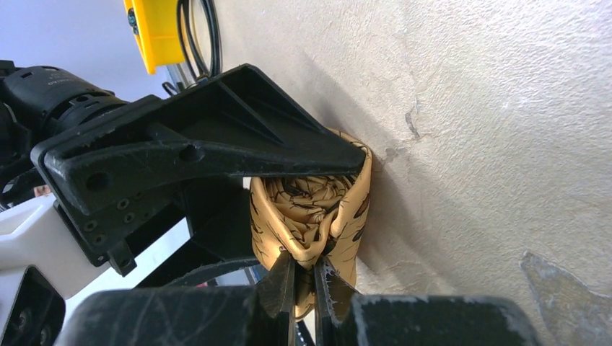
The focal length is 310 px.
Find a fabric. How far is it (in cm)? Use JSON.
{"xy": [309, 209], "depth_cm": 13.7}
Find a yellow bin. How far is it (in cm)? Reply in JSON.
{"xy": [156, 36], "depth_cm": 46.4}
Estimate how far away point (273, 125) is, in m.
0.15
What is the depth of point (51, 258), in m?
0.14
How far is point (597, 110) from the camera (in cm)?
7.6
